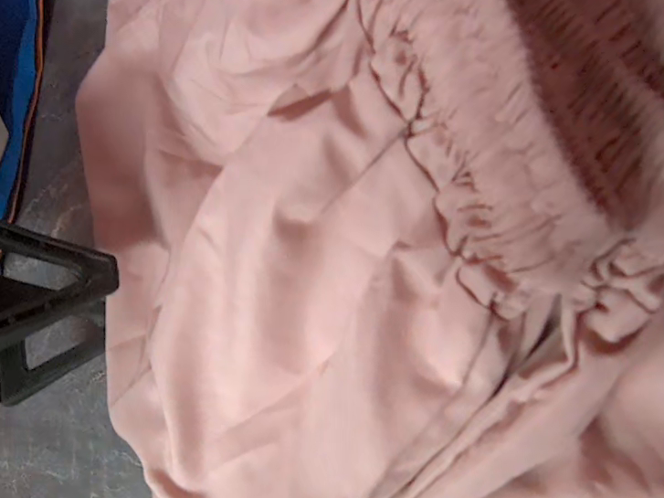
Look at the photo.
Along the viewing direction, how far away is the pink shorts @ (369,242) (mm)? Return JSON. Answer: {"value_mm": 204}
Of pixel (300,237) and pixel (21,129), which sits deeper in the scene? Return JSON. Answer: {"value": "pixel (21,129)"}
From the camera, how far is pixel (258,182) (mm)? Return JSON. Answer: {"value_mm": 233}
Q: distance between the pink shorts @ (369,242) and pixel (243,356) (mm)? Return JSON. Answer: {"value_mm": 66}
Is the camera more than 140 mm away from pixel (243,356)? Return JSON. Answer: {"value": true}
